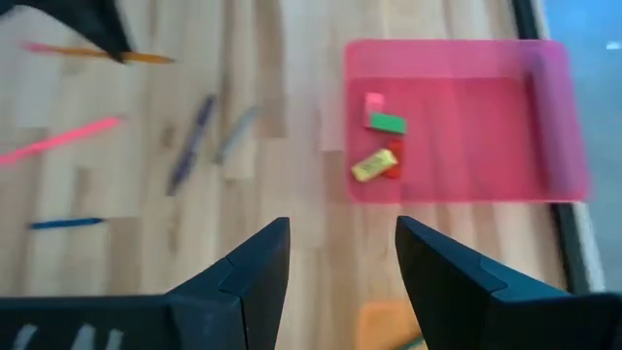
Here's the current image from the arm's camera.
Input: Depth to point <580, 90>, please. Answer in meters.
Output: about 0.430 m
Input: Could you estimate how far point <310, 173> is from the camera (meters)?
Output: about 0.396 m
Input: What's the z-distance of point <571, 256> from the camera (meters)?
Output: about 0.365 m
